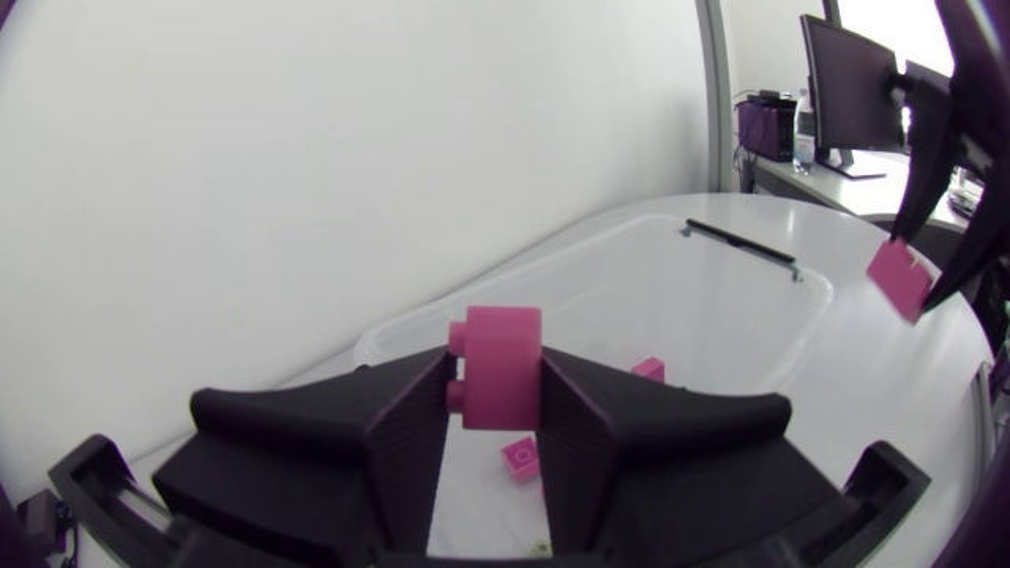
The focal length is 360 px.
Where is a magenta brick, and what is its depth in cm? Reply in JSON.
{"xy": [497, 366], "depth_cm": 9.4}
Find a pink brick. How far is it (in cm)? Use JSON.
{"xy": [518, 458], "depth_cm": 27.8}
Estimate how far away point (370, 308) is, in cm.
52.6
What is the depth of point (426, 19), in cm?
45.6
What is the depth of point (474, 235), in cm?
62.0
